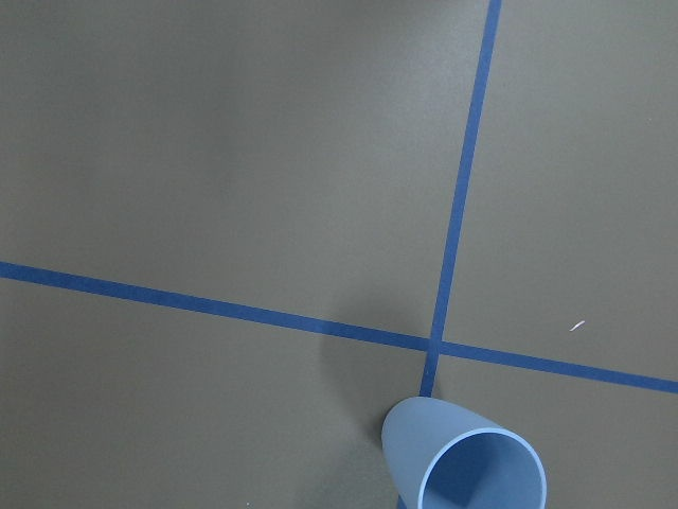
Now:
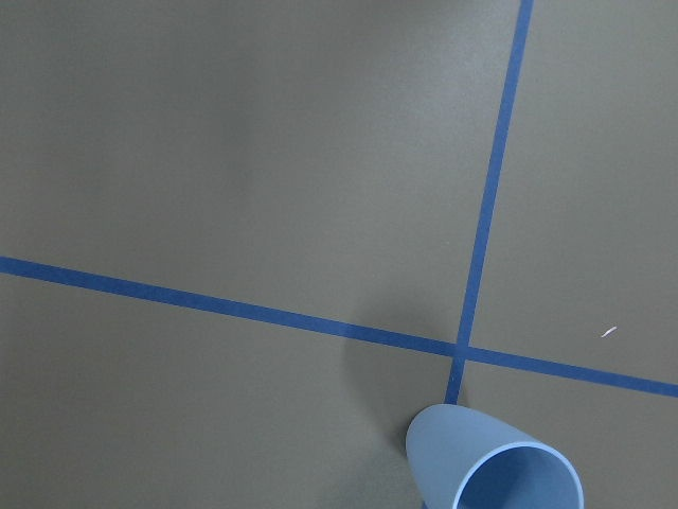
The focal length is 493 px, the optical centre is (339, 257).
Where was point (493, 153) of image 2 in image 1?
[463, 155]
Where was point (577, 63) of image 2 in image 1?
[543, 68]
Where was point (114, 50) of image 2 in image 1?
[95, 58]
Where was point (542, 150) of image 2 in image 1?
[511, 151]
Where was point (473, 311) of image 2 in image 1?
[445, 307]
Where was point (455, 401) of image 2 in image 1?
[429, 394]
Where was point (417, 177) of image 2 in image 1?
[390, 179]
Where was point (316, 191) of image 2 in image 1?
[292, 193]
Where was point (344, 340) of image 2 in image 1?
[322, 337]
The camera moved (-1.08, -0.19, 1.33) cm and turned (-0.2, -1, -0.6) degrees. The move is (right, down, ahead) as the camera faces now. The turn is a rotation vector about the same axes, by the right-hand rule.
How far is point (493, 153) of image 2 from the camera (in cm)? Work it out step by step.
In image 1: (463, 155)
Lens distortion: small
Corrected for the turn = (463, 155) rotated by (0.2, 1, 0.6) degrees = (473, 154)
Parallax in x = 473 − 493 = -20 px
Pixels from centre = 473 − 339 = 134 px
Depth = (focal length × move right − pixels from centre × move ahead) / parallax = (493 × (-1.08) − 134 × 1.33) / (-20) = (-532.44 − 178.22) / (-20) = -710.66 / (-20) = 35.5 cm
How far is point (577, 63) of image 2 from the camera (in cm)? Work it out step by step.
In image 1: (543, 68)
Lens distortion: small
Corrected for the turn = (543, 68) rotated by (0.2, 1, 0.6) degrees = (555, 67)
Parallax in x = 555 − 577 = -22 px
Pixels from centre = 555 − 339 = 216 px
Depth = (focal length × move right − pixels from centre × move ahead) / parallax = (493 × (-1.08) − 216 × 1.33) / (-22) = (-532.44 − 287.28) / (-22) = -819.72 / (-22) = 37.3 cm
